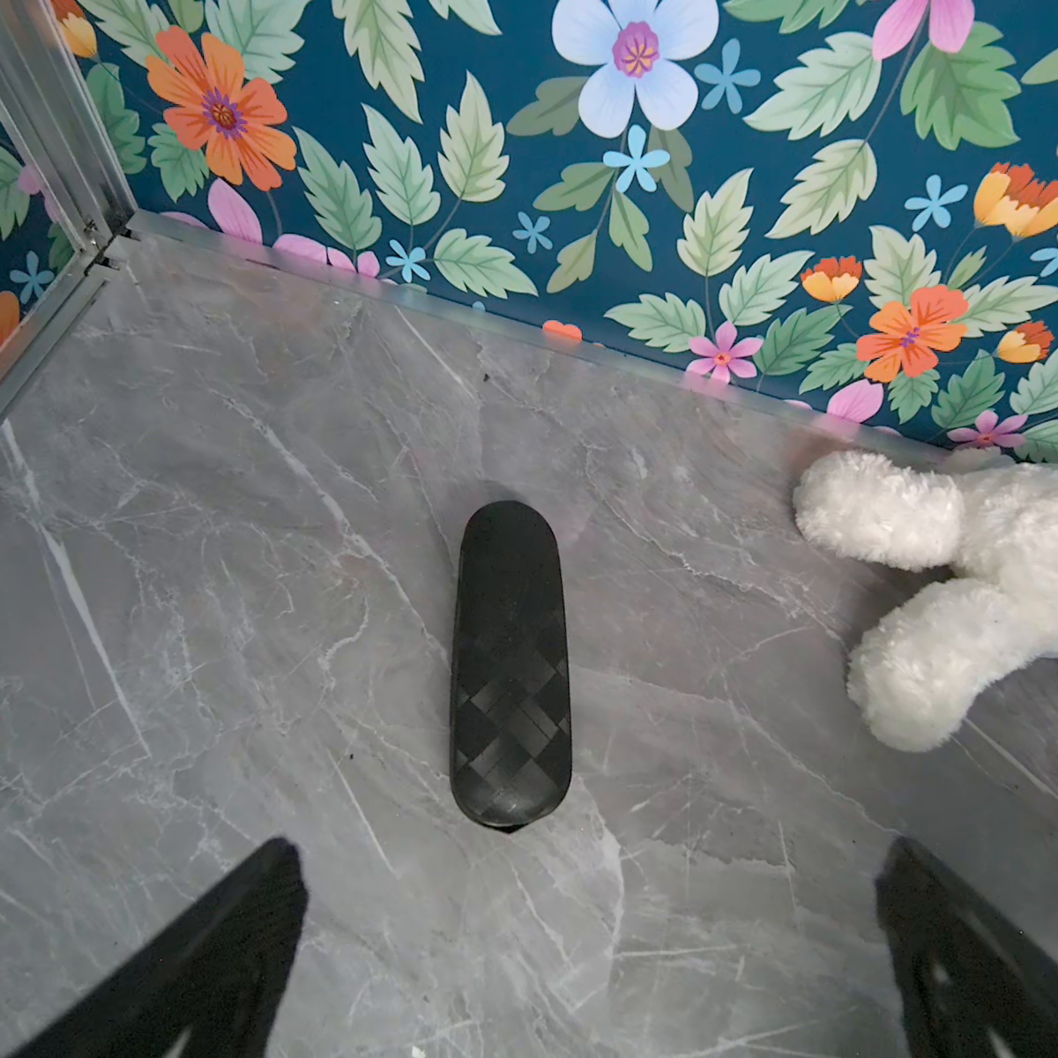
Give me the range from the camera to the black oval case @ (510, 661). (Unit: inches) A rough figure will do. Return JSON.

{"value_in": 12}

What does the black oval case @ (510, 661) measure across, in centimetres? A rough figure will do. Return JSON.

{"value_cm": 6}

